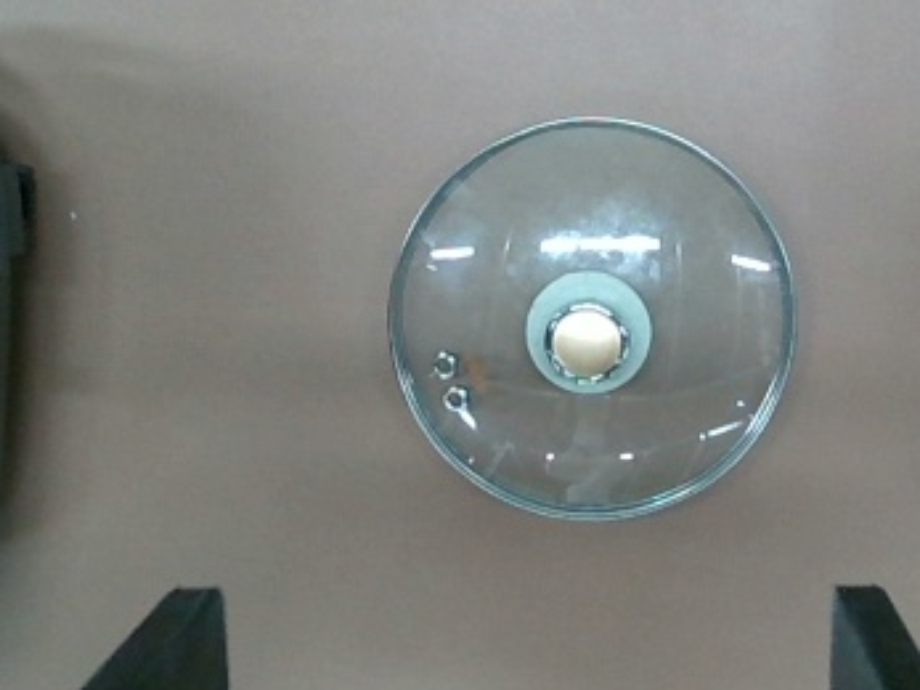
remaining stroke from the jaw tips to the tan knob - 0.39 metres
